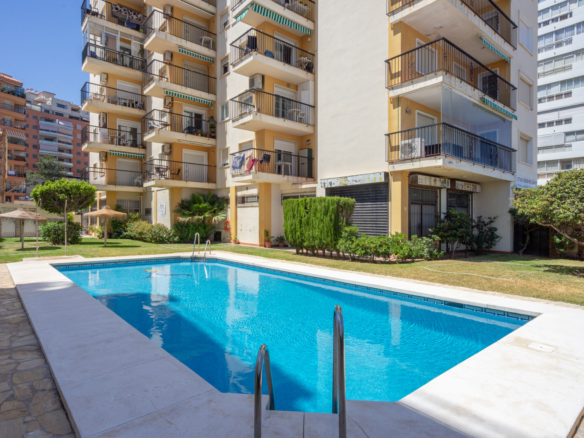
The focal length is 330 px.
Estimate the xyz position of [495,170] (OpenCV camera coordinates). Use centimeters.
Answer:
(929, -219, 1488)

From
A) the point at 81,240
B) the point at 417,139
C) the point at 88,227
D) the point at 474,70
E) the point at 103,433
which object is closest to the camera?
the point at 103,433

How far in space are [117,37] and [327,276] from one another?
26.7 metres

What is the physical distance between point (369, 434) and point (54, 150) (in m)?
91.0

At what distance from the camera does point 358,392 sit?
397cm

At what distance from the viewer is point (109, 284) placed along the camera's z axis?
9.98 meters

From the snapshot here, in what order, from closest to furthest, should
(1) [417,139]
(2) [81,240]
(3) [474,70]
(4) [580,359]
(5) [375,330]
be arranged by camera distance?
(4) [580,359] → (5) [375,330] → (1) [417,139] → (3) [474,70] → (2) [81,240]

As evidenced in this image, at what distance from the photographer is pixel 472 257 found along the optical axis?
1441 centimetres

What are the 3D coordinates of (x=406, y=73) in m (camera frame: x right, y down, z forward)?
(4.71, -5.95, 13.41)

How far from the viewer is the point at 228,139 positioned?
2156cm

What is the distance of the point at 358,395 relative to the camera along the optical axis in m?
3.89

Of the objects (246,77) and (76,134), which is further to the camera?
(76,134)

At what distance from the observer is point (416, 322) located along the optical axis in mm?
6445

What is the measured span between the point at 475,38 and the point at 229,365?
17030 millimetres

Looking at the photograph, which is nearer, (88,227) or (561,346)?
(561,346)

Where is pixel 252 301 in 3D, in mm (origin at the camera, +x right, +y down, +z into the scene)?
(-983, 2063, 8188)

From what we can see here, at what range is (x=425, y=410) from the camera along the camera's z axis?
2.87 m

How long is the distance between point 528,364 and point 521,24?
67.9ft

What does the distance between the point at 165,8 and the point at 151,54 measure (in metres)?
4.05

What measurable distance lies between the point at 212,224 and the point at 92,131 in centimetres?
1484

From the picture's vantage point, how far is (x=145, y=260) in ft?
44.2

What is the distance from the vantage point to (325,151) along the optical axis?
16.8 m
